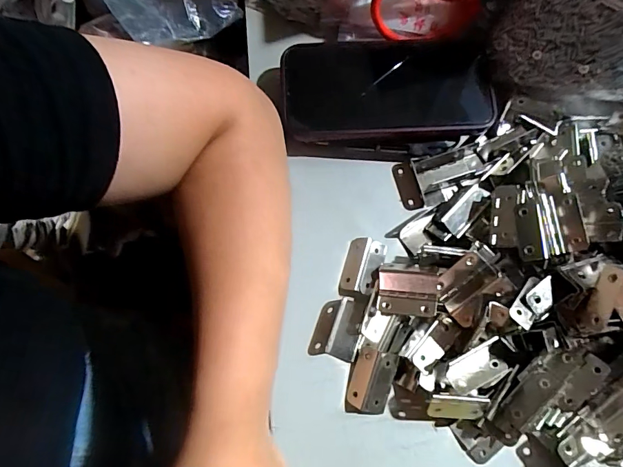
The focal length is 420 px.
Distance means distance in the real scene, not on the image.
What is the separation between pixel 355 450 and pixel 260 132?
0.221m

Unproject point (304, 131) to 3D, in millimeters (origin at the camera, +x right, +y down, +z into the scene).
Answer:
(-5, -76, 317)

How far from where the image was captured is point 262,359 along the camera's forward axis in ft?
0.870

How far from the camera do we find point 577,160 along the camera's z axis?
30.9 centimetres

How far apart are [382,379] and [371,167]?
162 mm

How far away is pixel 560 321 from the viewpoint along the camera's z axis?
0.271 m

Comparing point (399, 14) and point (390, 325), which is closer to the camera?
point (390, 325)

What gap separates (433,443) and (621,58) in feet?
0.975

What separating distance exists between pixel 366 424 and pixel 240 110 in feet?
0.740

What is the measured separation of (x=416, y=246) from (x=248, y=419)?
171mm

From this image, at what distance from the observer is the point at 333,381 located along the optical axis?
0.980 ft

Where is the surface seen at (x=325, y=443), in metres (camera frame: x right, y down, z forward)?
(0.010, 0.143, 0.288)

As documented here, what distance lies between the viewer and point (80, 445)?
382mm

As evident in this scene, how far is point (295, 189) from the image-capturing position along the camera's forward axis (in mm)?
334

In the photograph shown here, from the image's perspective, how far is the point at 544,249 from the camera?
27.5 centimetres

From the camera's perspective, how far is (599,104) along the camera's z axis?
354 millimetres

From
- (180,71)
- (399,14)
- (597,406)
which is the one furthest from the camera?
(399,14)

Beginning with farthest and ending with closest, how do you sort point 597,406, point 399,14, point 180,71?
point 399,14 > point 597,406 > point 180,71

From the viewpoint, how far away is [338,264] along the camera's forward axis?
316 mm

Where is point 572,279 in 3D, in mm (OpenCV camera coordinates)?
(164, 29, 266)

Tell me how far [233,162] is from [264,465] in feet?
0.590

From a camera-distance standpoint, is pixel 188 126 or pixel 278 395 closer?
pixel 188 126

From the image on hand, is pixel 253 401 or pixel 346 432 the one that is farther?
pixel 346 432
